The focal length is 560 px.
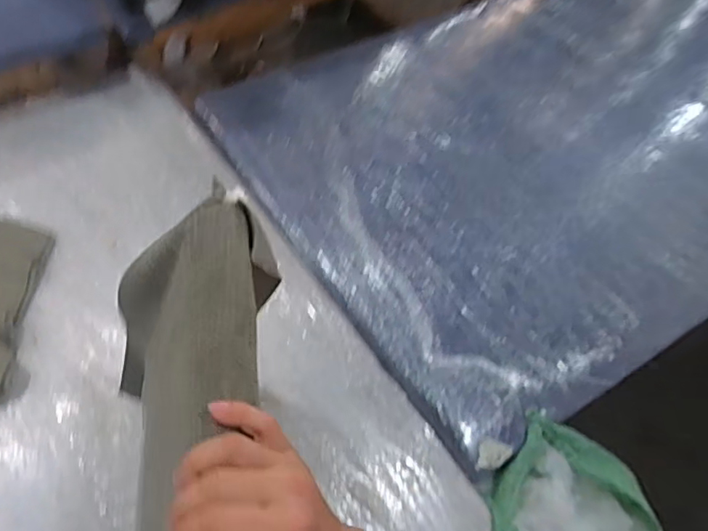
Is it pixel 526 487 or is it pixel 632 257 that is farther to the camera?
pixel 632 257

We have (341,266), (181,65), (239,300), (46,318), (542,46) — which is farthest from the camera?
(542,46)

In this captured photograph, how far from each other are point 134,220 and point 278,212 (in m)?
0.265

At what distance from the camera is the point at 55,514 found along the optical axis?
0.703m

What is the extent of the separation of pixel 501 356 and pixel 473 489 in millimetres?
219

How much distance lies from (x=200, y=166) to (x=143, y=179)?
113 millimetres

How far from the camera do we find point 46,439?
0.750m

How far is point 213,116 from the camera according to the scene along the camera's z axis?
45.07 inches

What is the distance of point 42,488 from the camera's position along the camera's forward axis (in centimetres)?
71.6

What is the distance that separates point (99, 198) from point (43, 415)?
41.2 cm

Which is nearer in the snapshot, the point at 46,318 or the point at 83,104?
the point at 46,318

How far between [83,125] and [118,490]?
0.737 m

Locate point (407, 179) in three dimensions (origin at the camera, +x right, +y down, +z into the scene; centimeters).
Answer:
(9.4, -16.9, 114.6)

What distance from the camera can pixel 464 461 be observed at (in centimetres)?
87.4

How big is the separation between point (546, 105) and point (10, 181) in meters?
1.200

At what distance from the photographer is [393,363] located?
92.5cm

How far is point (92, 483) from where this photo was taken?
0.735 metres

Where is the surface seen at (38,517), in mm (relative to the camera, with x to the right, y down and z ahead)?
(-428, 343, 694)

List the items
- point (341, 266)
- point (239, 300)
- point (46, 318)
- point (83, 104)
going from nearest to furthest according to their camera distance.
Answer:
point (239, 300) → point (46, 318) → point (341, 266) → point (83, 104)

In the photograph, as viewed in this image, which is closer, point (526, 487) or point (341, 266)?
point (526, 487)

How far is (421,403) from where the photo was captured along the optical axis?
2.934ft

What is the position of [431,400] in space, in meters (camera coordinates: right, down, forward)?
(0.108, 0.207, 0.901)

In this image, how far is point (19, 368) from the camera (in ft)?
2.581
